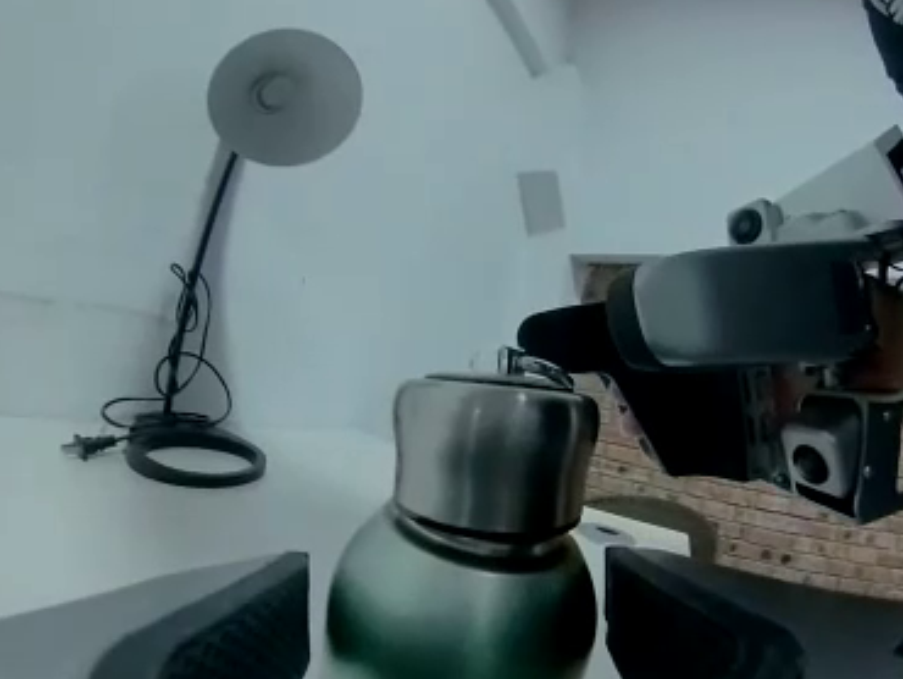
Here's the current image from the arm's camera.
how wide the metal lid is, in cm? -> Roughly 4.9cm
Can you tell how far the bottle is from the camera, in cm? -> Roughly 7.8cm
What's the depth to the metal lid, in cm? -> Roughly 8.2cm
